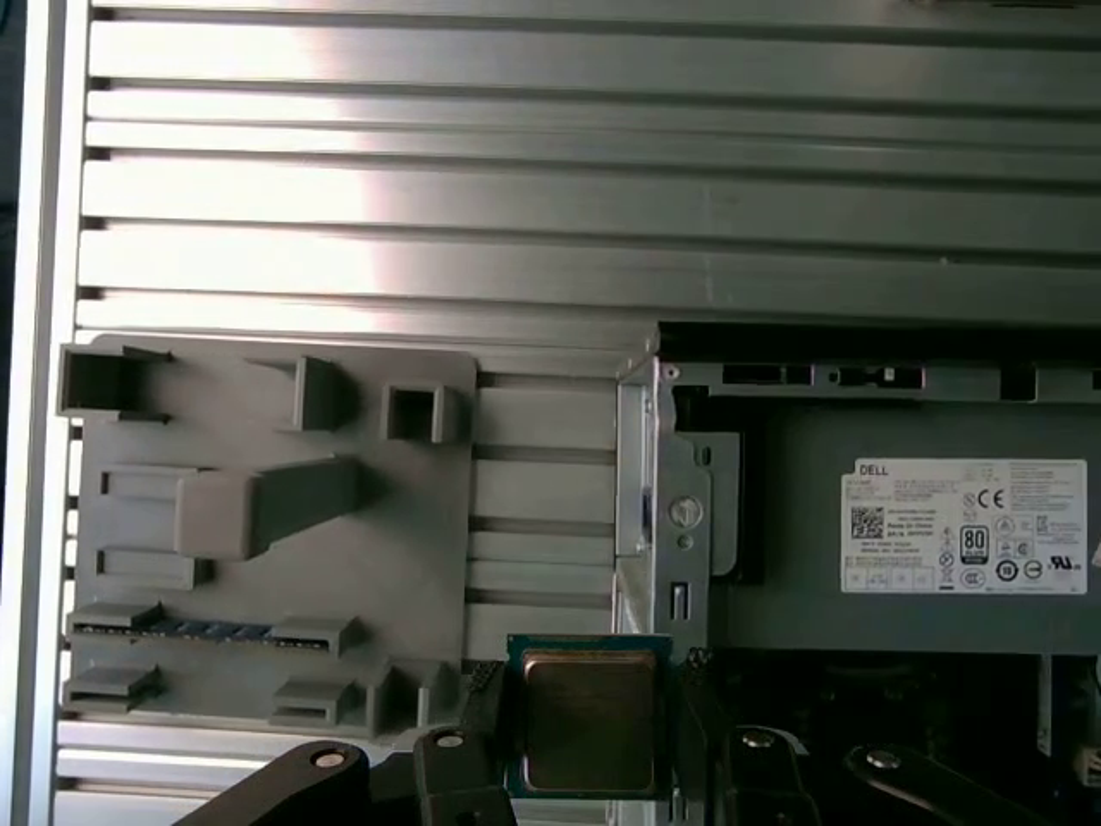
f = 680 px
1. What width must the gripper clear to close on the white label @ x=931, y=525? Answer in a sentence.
The white label @ x=931, y=525 is roughly 4.3 cm across.
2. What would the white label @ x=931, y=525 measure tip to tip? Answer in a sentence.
The overall length of the white label @ x=931, y=525 works out to 7.7 cm.
